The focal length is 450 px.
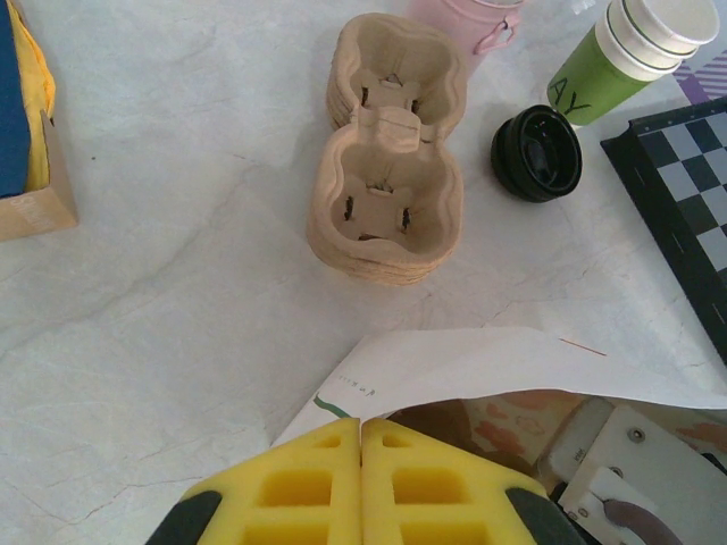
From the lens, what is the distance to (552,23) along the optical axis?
55.4cm

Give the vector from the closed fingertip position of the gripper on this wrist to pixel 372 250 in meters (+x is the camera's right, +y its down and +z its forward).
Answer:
(0.009, -0.051, 0.202)

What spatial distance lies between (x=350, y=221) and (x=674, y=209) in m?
0.355

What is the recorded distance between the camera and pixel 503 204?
0.442 m

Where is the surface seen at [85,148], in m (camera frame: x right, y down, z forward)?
(-0.212, -0.098, 0.345)

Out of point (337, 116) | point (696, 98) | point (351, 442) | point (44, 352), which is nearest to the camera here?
point (351, 442)

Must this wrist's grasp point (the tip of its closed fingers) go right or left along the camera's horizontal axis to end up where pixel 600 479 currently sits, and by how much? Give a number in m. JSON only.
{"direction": "right", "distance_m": 0.089}

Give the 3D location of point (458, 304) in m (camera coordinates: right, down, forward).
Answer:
(0.089, 0.027, 0.394)

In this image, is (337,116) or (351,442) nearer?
(351,442)

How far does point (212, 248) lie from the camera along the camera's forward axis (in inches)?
13.74

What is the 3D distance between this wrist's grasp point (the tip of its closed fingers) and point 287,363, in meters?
0.253

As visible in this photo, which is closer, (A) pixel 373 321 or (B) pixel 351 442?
(B) pixel 351 442

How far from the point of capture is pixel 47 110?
1.023 ft

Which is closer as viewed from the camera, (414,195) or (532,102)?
(414,195)

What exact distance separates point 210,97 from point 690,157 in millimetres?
502

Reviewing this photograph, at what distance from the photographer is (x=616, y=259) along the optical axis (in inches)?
18.16

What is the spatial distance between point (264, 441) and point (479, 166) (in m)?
0.324

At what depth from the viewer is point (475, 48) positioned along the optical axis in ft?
1.305

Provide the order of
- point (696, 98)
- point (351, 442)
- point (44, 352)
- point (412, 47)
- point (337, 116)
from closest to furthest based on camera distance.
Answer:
point (351, 442) → point (44, 352) → point (337, 116) → point (412, 47) → point (696, 98)

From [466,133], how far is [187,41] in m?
0.279

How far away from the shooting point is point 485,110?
474 mm

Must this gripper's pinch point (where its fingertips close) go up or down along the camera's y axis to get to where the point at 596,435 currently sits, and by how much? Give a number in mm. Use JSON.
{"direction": "down", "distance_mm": 29}

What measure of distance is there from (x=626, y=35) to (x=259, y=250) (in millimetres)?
369

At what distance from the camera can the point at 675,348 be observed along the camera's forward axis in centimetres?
44.5

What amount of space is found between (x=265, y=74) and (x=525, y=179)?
0.260 meters

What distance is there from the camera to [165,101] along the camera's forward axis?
14.81 inches

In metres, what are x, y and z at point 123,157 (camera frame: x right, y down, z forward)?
(-0.186, -0.093, 0.351)
